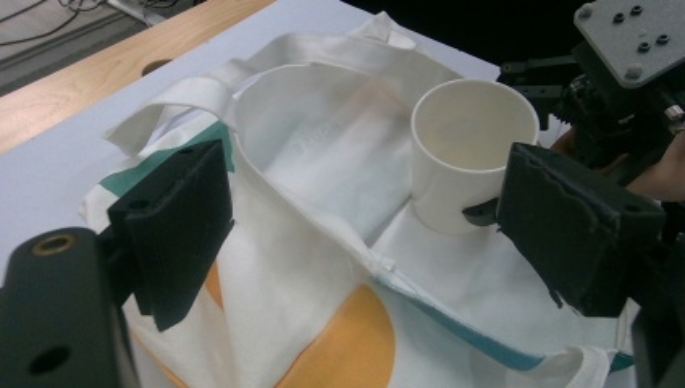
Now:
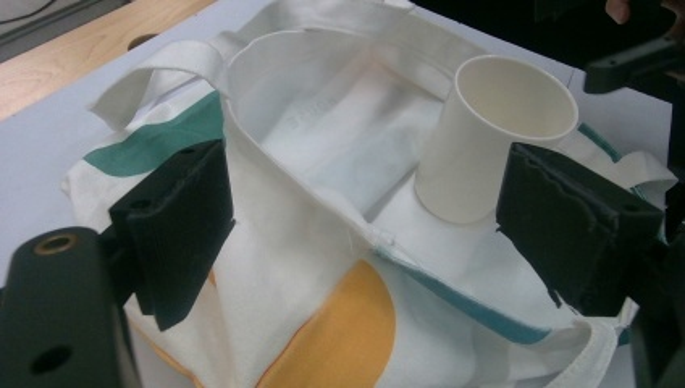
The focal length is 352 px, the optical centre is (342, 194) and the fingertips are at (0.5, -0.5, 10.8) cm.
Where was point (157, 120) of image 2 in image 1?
[169, 146]
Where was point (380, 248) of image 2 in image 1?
[379, 275]
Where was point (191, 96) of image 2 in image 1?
[201, 122]
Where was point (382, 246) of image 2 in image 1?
[381, 274]
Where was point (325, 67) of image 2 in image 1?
[331, 95]
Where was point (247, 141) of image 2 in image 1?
[253, 170]
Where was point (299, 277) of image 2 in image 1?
[303, 301]
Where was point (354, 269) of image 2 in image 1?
[355, 293]
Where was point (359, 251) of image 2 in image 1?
[360, 277]
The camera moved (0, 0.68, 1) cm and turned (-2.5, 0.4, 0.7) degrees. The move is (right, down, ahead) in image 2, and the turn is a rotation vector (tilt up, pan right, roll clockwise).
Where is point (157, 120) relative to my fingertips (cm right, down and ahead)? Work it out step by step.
Match in image 1: (169, 146)
Lens distortion: small, but the shift is too small to rely on once the turn is undone
Depth by eye ≈ 25.0 cm
Right of the camera ≈ -13.3 cm
Down from the camera ≈ -5.3 cm
Offset = (right, down, depth) − fingertips = (-13.3, -5.3, 25.0) − (0.5, -0.5, 10.8) = (-13.8, -4.8, 14.2) cm
Between the fingers? no
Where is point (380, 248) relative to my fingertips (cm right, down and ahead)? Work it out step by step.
Match in image 1: (379, 275)
Lens distortion: small
With the camera's turn undone = (379, 275) rotated by (2.5, -0.4, -0.7) degrees = (377, 258)
Parallax in y = 258 − 248 = 10 px
Pixels from centre = 258 − 194 = 64 px
Depth = (focal length × move down − pixels from centre × move ahead) ÷ parallax = (352 × 0.68 − 64 × 1) ÷ 10 = (239.36 − 64) ÷ 10 = 175.36 ÷ 10 = 17.5 cm
Right of the camera = (x − centre x) × depth ÷ focal length = (380 − 342) × 17.5 ÷ 352 = 1.9 cm
Down from the camera = (y − centre y) × depth ÷ focal length = (248 − 194) × 17.5 ÷ 352 = 2.7 cm
Offset = (right, down, depth) − fingertips = (1.9, 2.7, 17.5) − (0.5, -0.5, 10.8) = (1.4, 3.2, 6.7) cm
Between the fingers? no
